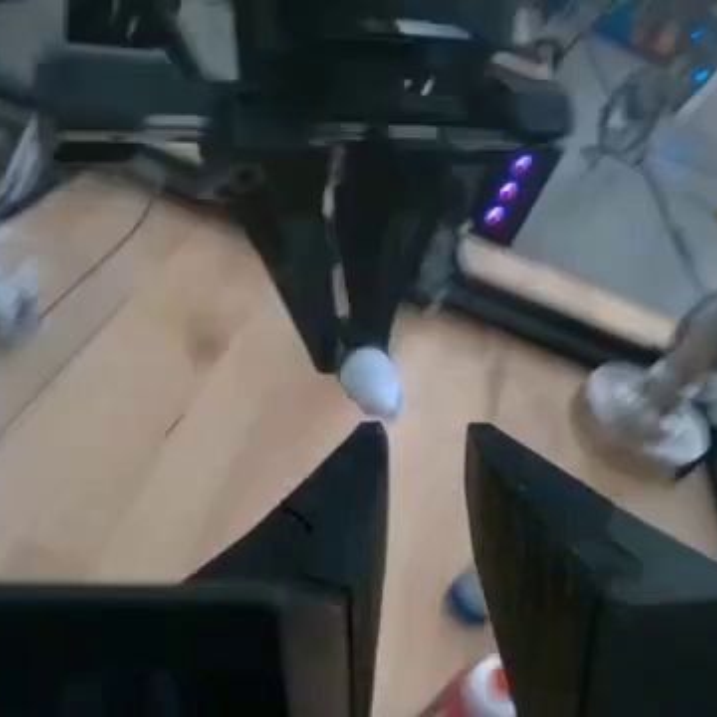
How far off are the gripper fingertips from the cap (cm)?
9.6 centimetres
